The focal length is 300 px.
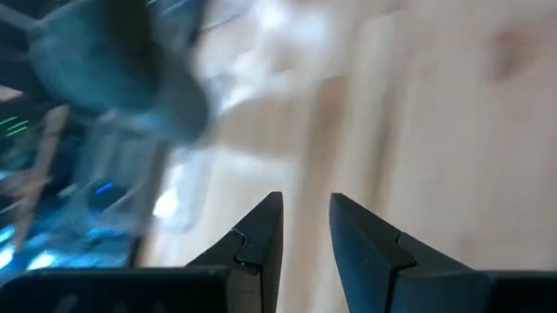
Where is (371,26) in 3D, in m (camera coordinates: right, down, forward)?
(0.081, -0.112, 0.257)

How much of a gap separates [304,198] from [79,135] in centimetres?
311.5

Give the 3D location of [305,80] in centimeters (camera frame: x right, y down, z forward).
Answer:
(2.8, -7.7, 30.4)

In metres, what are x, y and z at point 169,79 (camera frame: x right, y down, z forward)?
(-0.131, -0.093, 0.363)

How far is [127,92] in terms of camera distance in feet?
1.152

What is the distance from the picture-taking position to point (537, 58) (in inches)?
6.38

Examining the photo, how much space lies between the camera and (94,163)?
2.744 meters

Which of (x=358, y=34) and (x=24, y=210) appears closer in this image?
(x=358, y=34)

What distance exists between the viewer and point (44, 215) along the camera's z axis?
2.648 metres

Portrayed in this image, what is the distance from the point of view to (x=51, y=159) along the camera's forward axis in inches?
104.58

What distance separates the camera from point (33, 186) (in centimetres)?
260.0

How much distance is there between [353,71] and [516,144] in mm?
137

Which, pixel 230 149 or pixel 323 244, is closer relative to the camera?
pixel 323 244

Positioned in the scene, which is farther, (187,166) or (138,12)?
(187,166)

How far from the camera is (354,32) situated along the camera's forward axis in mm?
272

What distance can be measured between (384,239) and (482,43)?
180 mm

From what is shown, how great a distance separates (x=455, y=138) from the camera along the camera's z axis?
0.602 feet

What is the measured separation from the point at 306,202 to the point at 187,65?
0.237 meters

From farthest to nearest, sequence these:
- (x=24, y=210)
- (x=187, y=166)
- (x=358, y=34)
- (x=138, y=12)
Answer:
1. (x=24, y=210)
2. (x=187, y=166)
3. (x=138, y=12)
4. (x=358, y=34)

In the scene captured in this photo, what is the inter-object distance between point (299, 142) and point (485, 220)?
6.50 inches

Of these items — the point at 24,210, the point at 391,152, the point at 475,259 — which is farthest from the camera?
the point at 24,210

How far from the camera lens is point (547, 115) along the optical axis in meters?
0.152

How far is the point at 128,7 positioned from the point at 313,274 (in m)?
0.317
